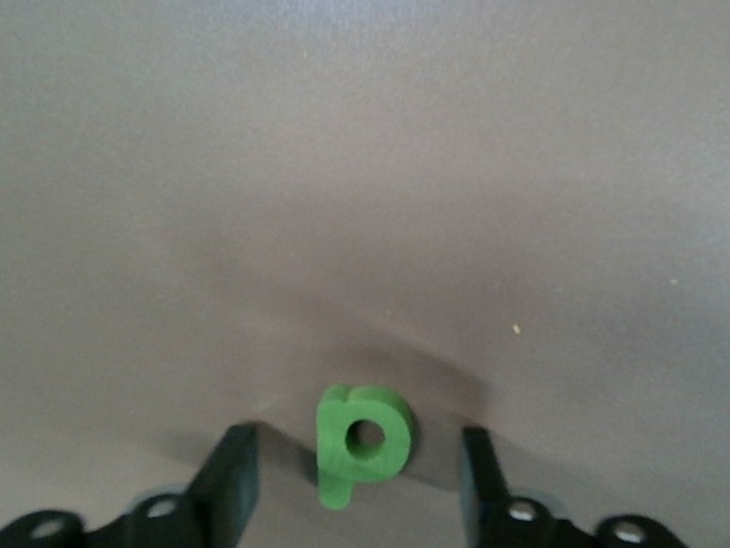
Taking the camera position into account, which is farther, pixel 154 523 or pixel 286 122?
pixel 286 122

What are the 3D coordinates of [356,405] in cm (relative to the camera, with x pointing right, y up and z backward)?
(-0.2, -3.3, -14.6)

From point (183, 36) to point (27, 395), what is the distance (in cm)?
10.7

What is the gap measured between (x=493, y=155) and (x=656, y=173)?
3.8 centimetres

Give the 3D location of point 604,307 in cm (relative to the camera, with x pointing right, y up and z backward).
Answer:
(5.9, -0.8, -14.0)

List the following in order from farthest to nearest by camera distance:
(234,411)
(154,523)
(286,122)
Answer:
(234,411) → (286,122) → (154,523)

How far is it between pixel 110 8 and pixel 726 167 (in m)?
0.148

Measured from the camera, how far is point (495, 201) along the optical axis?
0.136 meters

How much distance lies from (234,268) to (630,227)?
9.8 centimetres

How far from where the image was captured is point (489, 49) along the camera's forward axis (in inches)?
5.00

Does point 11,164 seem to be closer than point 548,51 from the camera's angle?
No

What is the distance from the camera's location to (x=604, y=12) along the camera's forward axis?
0.122 meters

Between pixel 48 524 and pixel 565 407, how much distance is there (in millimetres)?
117

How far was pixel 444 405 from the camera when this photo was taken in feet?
0.499

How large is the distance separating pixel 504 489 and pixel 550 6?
107 mm

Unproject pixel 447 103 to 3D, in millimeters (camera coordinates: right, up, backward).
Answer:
(19, 40, -131)

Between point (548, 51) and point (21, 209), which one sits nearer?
point (548, 51)

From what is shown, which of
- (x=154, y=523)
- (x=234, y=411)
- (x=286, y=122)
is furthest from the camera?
(x=234, y=411)

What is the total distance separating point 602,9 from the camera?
122mm

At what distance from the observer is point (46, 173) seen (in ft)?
0.484

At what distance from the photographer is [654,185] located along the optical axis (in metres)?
0.130

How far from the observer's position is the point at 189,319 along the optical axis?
0.504ft

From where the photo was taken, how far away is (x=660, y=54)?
123 mm
